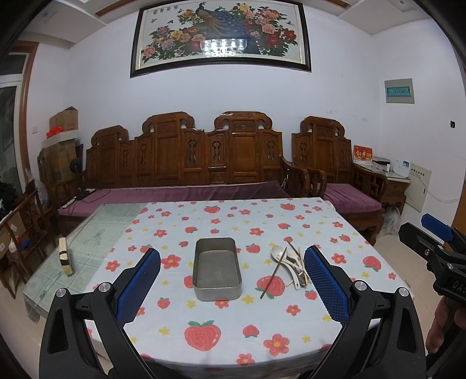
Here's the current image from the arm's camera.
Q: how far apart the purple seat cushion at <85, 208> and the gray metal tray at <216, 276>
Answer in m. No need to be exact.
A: 1.31 m
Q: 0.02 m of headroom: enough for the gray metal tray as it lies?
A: no
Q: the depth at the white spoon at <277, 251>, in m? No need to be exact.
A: 0.55 m
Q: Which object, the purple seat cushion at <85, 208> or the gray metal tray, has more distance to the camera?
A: the purple seat cushion
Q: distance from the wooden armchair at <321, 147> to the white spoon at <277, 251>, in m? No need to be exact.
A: 1.41 m
